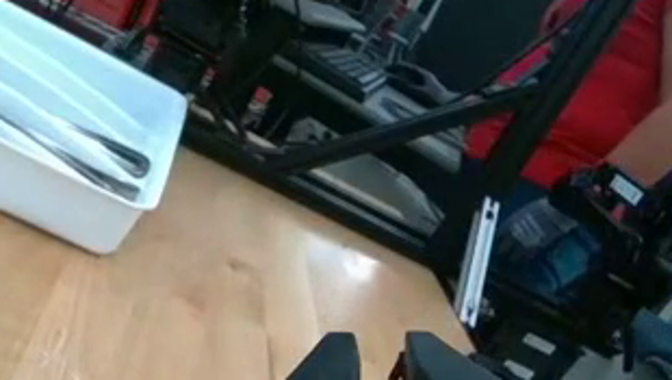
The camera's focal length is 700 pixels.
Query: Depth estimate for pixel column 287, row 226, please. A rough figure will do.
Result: 64 centimetres
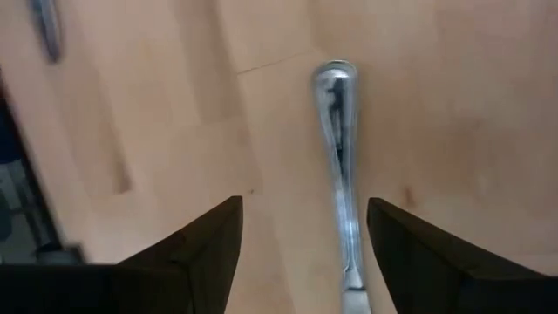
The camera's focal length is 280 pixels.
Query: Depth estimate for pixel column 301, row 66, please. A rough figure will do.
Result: 14 centimetres
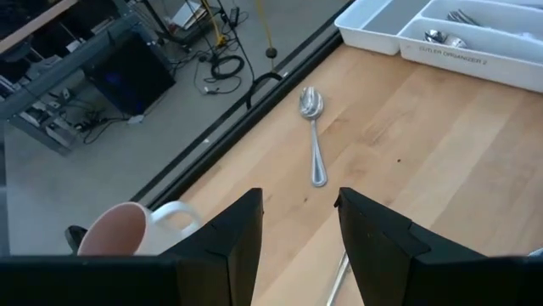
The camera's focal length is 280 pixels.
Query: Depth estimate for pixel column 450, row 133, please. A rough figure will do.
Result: 35 centimetres
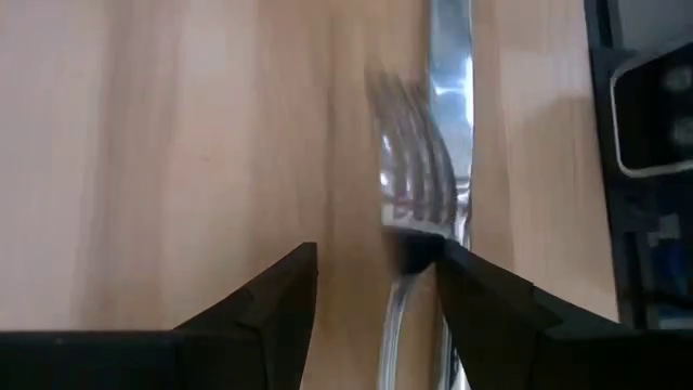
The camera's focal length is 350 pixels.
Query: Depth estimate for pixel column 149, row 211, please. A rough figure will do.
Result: 11 centimetres
